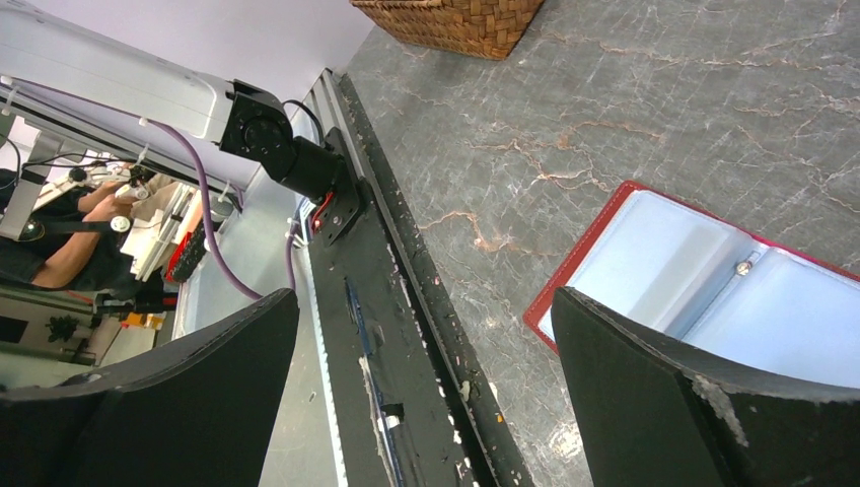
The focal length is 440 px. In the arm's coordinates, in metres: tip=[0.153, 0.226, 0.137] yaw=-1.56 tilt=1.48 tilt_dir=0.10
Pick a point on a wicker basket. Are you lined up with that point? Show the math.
Wicker basket: at (476, 27)
Where the gripper would land if it went straight down: (599, 370)
Error right in the image: about -0.024 m
Error up in the image: about 0.277 m
Image right, in the arm's axes = (cos(yaw), sin(yaw)) = (cos(-1.56), sin(-1.56)) = (0.011, -1.000)
Image up, in the arm's axes = (-sin(yaw), cos(yaw)) = (1.000, 0.011)
Move = error right * image right + error up * image up = -0.024 * (0.011, -1.000) + 0.277 * (1.000, 0.011) = (0.277, 0.027) m
Target = tip + move = (0.153, 0.226) + (0.277, 0.027) = (0.430, 0.253) m
Length of the move = sqrt(0.277^2 + 0.027^2) = 0.278 m
Lined up (within 0.02 m)? 0.278 >= 0.02, so no
